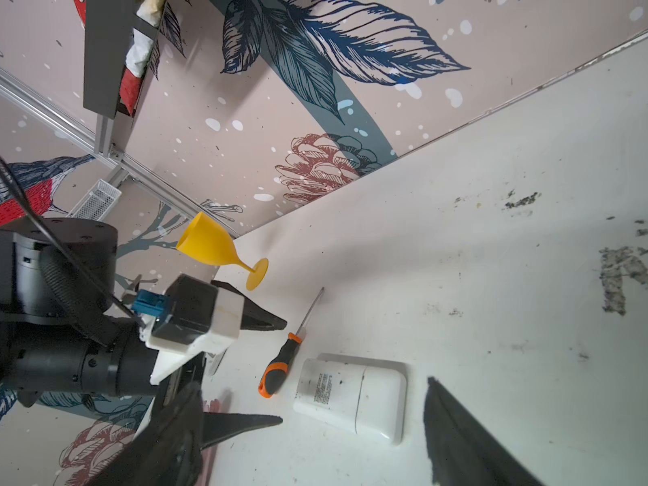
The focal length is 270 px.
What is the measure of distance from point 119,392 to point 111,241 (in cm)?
11.2

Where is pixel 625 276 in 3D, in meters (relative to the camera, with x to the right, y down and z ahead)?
(0.193, 0.020, 0.182)

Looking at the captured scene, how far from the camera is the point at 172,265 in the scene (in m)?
0.800

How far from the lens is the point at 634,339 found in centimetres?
16.6

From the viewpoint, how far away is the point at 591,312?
7.26 inches

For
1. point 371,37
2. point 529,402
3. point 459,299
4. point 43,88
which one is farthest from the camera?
point 43,88

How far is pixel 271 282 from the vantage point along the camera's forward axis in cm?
53.0

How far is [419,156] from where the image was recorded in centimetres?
40.2

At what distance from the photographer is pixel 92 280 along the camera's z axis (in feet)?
0.626

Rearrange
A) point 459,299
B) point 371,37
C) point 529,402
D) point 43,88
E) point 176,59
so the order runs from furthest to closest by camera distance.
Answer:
point 43,88 > point 176,59 > point 371,37 > point 459,299 > point 529,402

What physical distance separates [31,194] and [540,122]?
3.211ft

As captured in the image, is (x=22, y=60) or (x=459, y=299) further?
(x=22, y=60)

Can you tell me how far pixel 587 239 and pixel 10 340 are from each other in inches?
16.76

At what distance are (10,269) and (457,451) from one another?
268 mm

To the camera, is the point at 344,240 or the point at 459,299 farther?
the point at 344,240

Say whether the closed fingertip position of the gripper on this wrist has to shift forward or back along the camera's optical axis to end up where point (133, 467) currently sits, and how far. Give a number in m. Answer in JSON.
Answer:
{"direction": "back", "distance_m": 0.035}

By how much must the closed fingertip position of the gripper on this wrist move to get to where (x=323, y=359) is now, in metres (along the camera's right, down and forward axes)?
(0.003, 0.082, 0.236)

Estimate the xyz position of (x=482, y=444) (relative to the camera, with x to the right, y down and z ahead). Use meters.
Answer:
(0.038, 0.046, 0.068)

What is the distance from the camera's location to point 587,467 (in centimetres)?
15.4

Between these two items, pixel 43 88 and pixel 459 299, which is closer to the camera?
pixel 459 299

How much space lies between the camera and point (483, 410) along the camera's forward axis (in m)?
0.198

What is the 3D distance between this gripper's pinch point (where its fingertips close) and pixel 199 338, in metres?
0.099

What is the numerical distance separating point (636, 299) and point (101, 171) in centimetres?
98.8

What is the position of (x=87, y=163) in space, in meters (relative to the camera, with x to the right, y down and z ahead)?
(-0.633, -0.199, 0.701)

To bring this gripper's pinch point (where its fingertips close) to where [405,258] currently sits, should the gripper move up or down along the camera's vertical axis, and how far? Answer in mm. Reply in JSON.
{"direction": "up", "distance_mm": 32}

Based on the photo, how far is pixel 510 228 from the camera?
252mm

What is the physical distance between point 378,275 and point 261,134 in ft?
1.224
